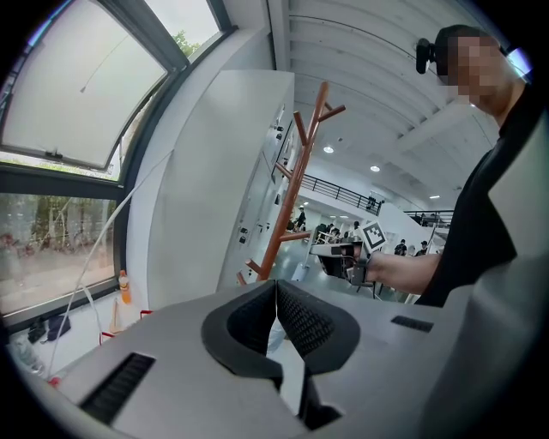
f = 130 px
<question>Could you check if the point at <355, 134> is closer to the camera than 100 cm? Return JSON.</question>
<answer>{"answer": false}</answer>
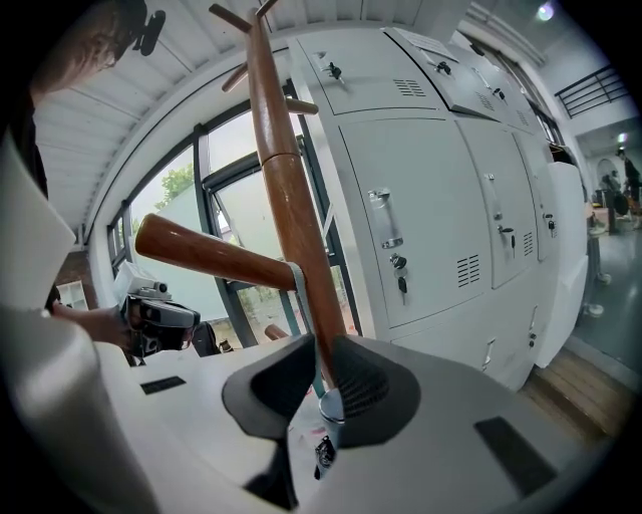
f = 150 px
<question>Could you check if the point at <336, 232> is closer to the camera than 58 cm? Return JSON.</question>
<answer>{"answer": false}</answer>
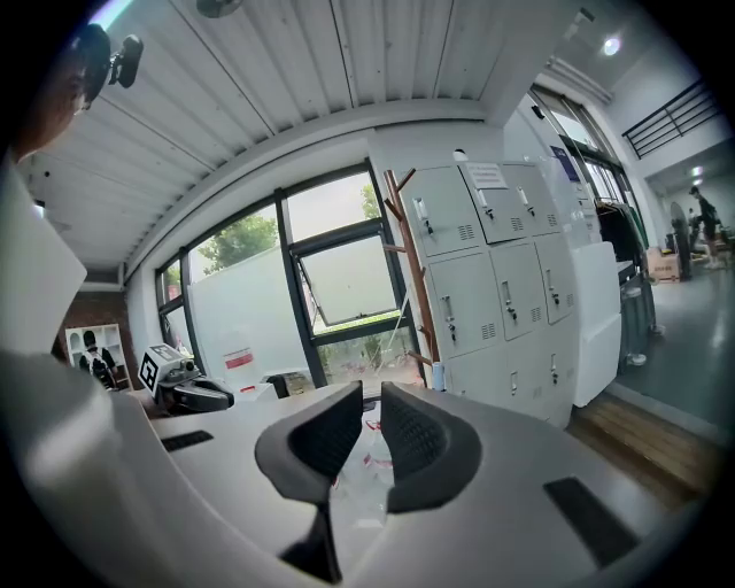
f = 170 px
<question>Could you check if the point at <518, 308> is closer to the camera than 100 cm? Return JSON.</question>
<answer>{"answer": true}</answer>
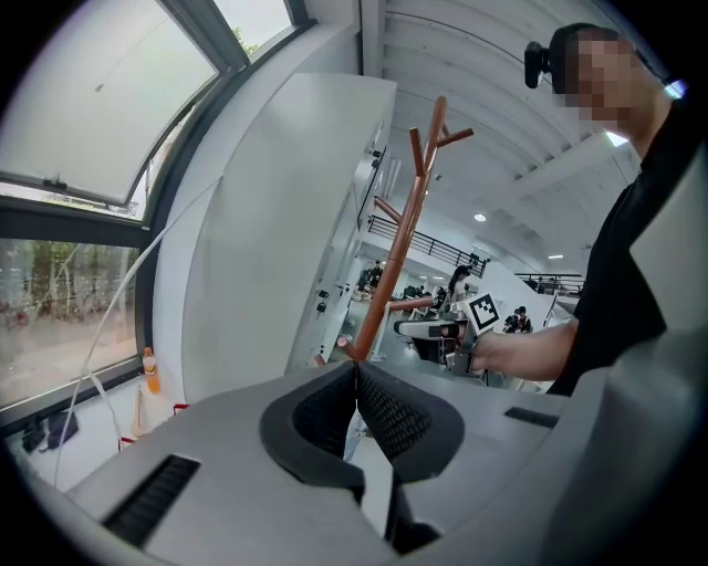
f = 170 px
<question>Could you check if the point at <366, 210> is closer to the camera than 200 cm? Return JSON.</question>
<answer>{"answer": true}</answer>
